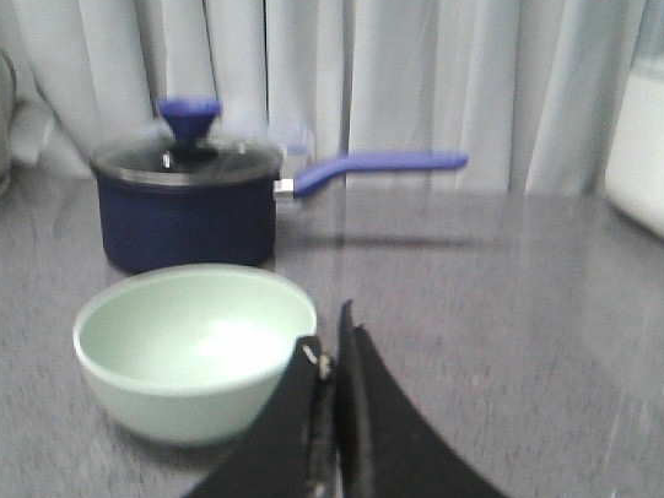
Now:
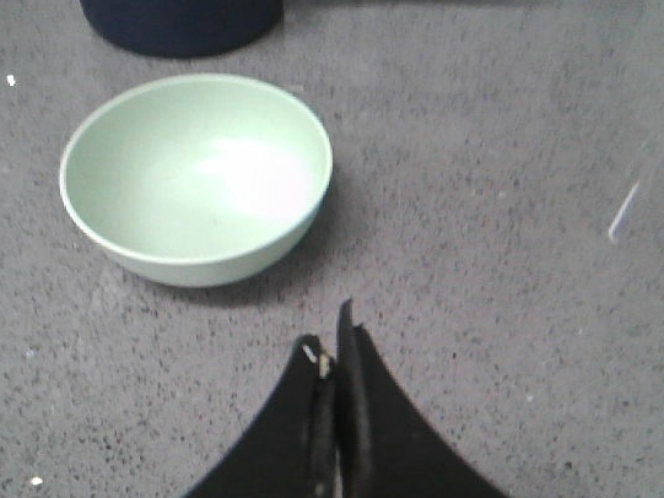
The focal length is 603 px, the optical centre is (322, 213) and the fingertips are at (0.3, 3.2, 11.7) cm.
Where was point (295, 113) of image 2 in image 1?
[286, 299]
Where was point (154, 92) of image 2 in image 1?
[162, 282]
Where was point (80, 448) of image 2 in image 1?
out of view
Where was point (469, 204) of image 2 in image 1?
[445, 387]
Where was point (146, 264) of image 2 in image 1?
[144, 398]
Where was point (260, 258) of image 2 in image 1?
[248, 400]
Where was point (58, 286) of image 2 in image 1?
[47, 456]
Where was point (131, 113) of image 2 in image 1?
[141, 298]
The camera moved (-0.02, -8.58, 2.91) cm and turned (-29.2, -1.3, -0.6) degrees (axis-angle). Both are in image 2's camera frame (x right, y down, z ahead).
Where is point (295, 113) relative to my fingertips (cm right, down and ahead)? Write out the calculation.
Match in image 1: (286, 299)
Lens distortion: small
Corrected for the turn = (286, 299) rotated by (29.2, 1.3, 0.6) degrees = (299, -20)
Shift in y = -20 - 113 = -133 px
Pixels from centre = -20 - 213 = -233 px
Depth = (focal length * move down - pixels from centre * move ahead) / shift = (603 * (-8.58) - (-233) * 2.91) / (-133) = (-5173.74 - (-678.03)) / (-133) = -4495.71 / (-133) = 33.8 cm
Right of the camera = (x - centre x) * depth / focal length = (295 - 322) * 33.8 / 603 = -1.5 cm
Down from the camera = (y - centre y) * depth / focal length = (113 - 213) * 33.8 / 603 = -5.6 cm
From the fingertips = (right, down, depth) - fingertips = (-1.5, -5.6, 33.8) - (0.3, 3.2, 11.7) = (-1.8, -8.8, 22.1) cm
Between the fingers? no
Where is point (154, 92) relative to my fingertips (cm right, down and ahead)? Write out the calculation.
Match in image 1: (162, 282)
Lens distortion: small
Corrected for the turn = (162, 282) rotated by (29.2, 1.3, 0.6) degrees = (166, -40)
Shift in y = -40 - 92 = -132 px
Pixels from centre = -40 - 213 = -253 px
Depth = (focal length * move down - pixels from centre * move ahead) / shift = (603 * (-8.58) - (-253) * 2.91) / (-132) = (-5173.74 - (-736.23)) / (-132) = -4437.51 / (-132) = 33.6 cm
Right of the camera = (x - centre x) * depth / focal length = (154 - 322) * 33.6 / 603 = -9.4 cm
Down from the camera = (y - centre y) * depth / focal length = (92 - 213) * 33.6 / 603 = -6.7 cm
From the fingertips = (right, down, depth) - fingertips = (-9.4, -6.7, 33.6) - (0.3, 3.2, 11.7) = (-9.7, -9.9, 21.9) cm
Between the fingers? no
